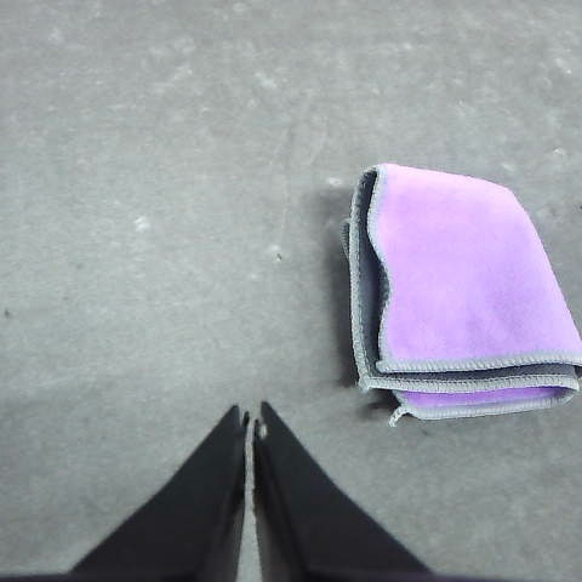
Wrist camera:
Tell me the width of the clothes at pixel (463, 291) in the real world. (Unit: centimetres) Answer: About 11.3 centimetres.
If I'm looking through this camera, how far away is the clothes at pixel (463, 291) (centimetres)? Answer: The clothes at pixel (463, 291) sits about 29.6 centimetres away.
